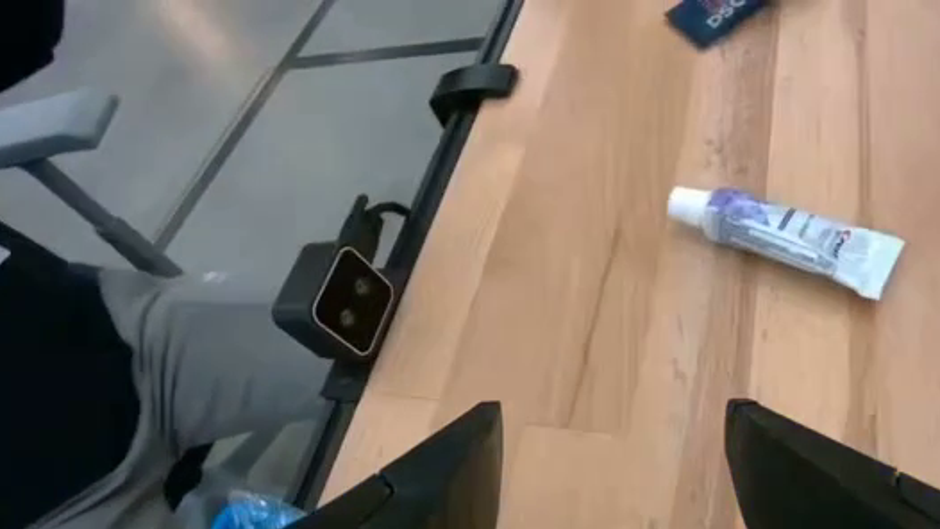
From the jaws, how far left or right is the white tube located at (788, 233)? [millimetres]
90 mm to the right
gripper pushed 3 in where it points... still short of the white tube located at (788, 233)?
yes
